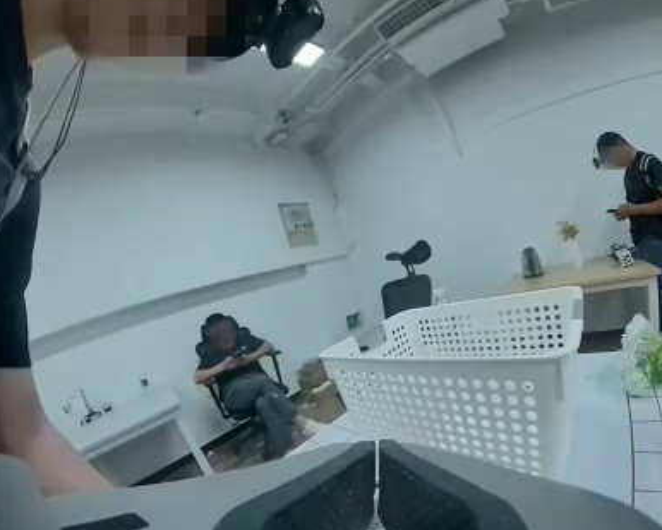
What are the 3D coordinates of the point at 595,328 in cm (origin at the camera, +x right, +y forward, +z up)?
(224.2, 148.9, -44.1)

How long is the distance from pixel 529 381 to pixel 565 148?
2.511 metres

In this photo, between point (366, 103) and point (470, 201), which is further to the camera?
point (366, 103)

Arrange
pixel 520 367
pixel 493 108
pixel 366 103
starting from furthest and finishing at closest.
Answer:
pixel 366 103 > pixel 493 108 > pixel 520 367

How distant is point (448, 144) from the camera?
2384 mm

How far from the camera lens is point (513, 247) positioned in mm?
2041

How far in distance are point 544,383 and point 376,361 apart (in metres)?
0.189

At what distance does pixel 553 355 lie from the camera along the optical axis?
0.470 feet

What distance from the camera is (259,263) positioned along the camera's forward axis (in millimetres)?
2800

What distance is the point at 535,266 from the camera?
1498 mm

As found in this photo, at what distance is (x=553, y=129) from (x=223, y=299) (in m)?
3.370

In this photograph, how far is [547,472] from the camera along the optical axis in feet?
0.474

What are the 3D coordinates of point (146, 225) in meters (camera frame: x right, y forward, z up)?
(-1.680, 2.232, 0.408)

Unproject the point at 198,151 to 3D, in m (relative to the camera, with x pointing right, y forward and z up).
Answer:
(-1.420, 2.681, 1.227)

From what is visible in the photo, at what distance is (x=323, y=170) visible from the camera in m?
3.648

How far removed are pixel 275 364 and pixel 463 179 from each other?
245.5 centimetres

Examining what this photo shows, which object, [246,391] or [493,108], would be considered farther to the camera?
[493,108]

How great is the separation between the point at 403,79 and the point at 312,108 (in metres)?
1.001

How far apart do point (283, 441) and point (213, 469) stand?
823mm

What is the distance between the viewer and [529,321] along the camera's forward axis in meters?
0.343

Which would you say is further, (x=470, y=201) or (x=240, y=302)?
(x=240, y=302)

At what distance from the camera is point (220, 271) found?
8.320 feet

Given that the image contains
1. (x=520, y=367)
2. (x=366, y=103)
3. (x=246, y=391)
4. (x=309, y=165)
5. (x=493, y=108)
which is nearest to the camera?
(x=520, y=367)
